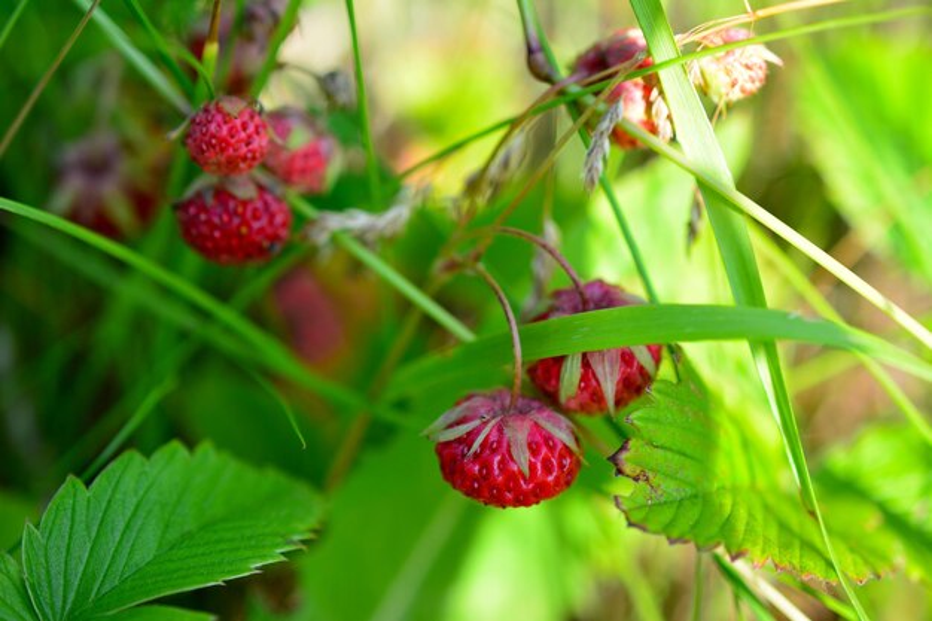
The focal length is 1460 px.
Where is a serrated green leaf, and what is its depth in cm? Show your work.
Position in the image: (728, 492)
Edge pixels: (633, 435), (877, 575)
Apparent size = sqrt((877 - 633)**2 + (575 - 435)**2) = 281 px
Actual size ~ 2.6 cm
Depth = focal length * actual size / apparent size = 1460 * 2.6 / 281 = 13.5 cm
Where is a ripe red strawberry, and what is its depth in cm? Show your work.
Position in the image: (505, 450)
Edge pixels: (425, 432), (578, 463)
Apparent size = sqrt((578 - 425)**2 + (463 - 432)**2) = 156 px
Actual size ~ 1.3 cm
Depth = focal length * actual size / apparent size = 1460 * 1.3 / 156 = 12.2 cm
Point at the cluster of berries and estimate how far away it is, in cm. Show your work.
Position in the image: (532, 426)
Edge pixels: (457, 489), (639, 301)
Apparent size = sqrt((639 - 457)**2 + (489 - 301)**2) = 262 px
Actual size ~ 2.3 cm
Depth = focal length * actual size / apparent size = 1460 * 2.3 / 262 = 12.8 cm
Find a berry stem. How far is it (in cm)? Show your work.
Position in the image: (509, 328)
Edge pixels: (484, 265), (517, 402)
Apparent size = sqrt((517 - 484)**2 + (402 - 265)**2) = 141 px
Actual size ~ 1.2 cm
Depth = focal length * actual size / apparent size = 1460 * 1.2 / 141 = 12.4 cm
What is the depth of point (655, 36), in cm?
12.8
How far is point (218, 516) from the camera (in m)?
0.142
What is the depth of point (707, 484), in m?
0.136
